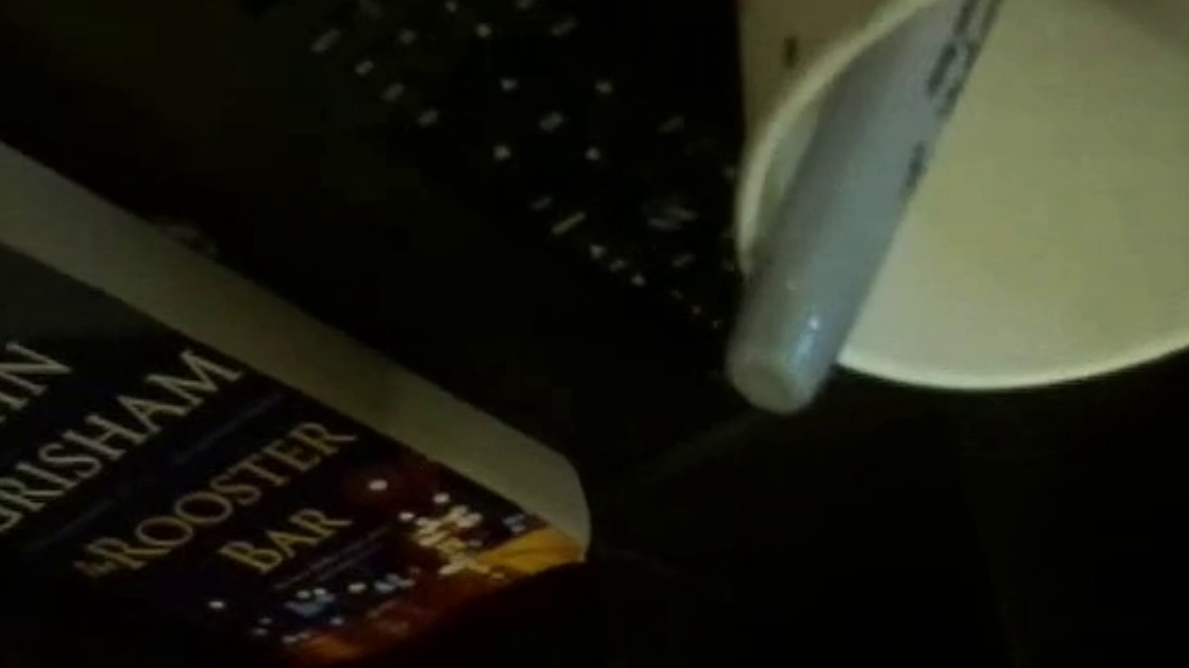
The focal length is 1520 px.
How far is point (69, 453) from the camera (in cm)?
34.4
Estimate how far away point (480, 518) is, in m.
0.391
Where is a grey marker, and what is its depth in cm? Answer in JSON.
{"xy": [869, 193], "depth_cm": 18.0}
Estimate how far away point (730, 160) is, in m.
0.296
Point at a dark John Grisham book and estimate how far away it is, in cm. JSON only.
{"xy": [67, 462], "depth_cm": 34.7}
